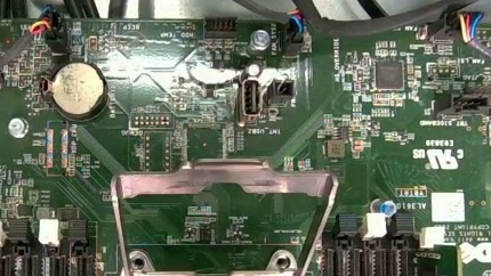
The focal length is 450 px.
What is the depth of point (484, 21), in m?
0.195
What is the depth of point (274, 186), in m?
0.124
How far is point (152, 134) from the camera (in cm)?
17.6
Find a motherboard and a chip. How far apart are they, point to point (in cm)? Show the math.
Motherboard: pixel (281, 212), depth ≈ 17.6 cm
Chip: pixel (389, 72), depth ≈ 18.0 cm
Offset across the image ≈ 7.2 cm
Depth offset = 18.0 - 17.6 = 0.4 cm
Total distance = √(offset across the image² + depth offset²) = √(7.2² + 0.4²) = 7.2 cm
